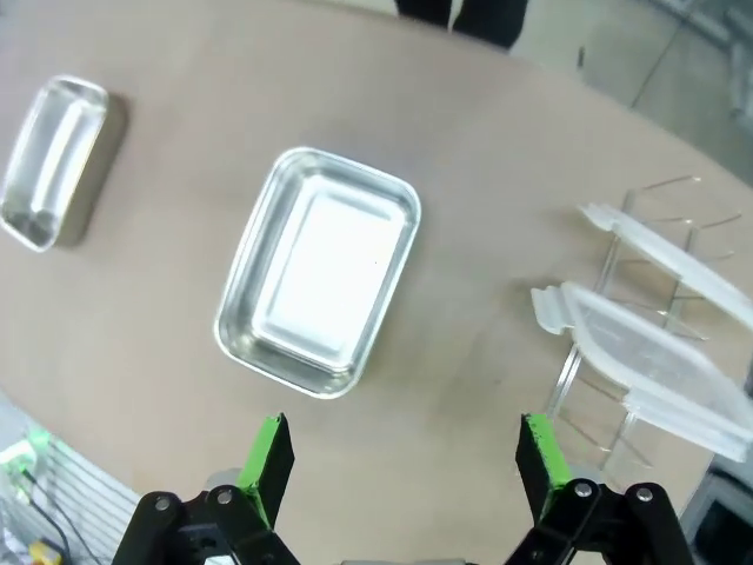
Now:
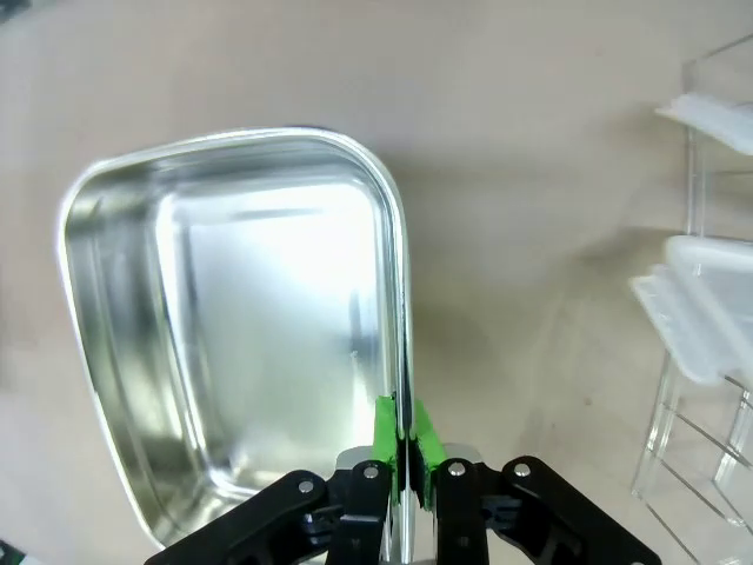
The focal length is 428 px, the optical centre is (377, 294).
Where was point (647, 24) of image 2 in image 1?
[610, 160]
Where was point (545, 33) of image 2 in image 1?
[539, 149]
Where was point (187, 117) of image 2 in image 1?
[314, 120]
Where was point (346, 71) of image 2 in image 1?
[417, 133]
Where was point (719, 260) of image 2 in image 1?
[613, 321]
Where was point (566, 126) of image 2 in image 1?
[532, 207]
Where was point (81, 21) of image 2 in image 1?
[259, 21]
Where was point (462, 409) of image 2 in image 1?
[415, 356]
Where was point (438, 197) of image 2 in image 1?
[443, 222]
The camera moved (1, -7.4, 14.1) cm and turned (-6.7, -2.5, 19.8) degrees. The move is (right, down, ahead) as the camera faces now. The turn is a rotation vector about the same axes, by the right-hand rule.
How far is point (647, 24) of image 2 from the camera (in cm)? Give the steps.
In image 1: (610, 160)
Lens distortion: too large to triangulate
Depth by eye ≈ 18.7 cm
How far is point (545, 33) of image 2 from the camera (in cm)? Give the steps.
In image 1: (539, 149)
Lens distortion: too large to triangulate
Depth by eye ≈ 19.7 cm
